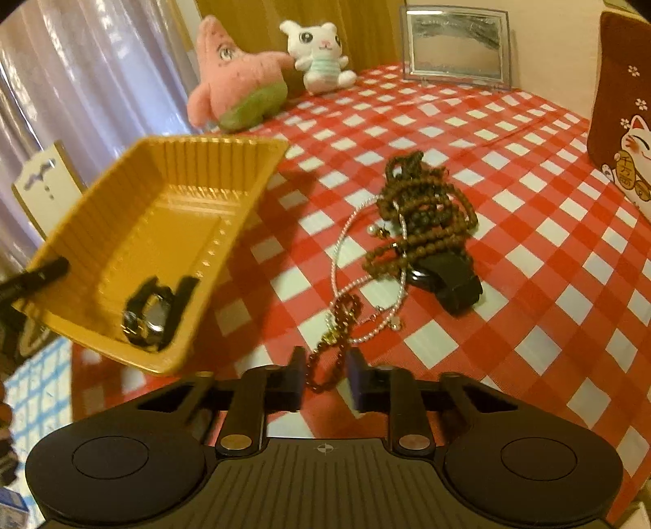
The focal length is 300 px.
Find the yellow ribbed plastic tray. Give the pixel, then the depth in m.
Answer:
(134, 191), 0.315 m

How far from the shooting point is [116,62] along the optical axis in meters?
0.824

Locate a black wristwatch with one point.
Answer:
(153, 313)

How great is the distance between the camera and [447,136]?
1.144 feet

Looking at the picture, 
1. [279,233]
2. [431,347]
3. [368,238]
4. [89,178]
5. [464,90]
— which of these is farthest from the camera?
[89,178]

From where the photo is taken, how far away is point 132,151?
0.301m

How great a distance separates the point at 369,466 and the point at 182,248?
0.987 ft

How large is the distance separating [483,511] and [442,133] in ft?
1.380

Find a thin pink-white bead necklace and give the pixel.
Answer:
[368,285]

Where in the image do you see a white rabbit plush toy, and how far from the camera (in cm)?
[322, 53], 47.4 cm

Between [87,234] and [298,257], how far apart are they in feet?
0.775

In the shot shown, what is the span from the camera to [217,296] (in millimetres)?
258

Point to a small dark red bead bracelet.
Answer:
(332, 350)

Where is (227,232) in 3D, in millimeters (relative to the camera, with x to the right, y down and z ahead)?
(-73, -37, 219)

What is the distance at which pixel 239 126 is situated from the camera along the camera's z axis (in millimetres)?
490

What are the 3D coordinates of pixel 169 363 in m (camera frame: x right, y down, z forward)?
(-0.088, 0.046, 0.153)

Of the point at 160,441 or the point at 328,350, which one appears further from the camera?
the point at 328,350

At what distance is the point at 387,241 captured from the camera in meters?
0.259

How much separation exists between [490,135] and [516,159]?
0.228ft

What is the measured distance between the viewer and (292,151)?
0.404 metres

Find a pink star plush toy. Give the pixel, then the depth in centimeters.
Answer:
(236, 86), 42.5 centimeters

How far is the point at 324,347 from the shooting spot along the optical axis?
20.5 cm

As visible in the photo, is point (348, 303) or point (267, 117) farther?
point (267, 117)
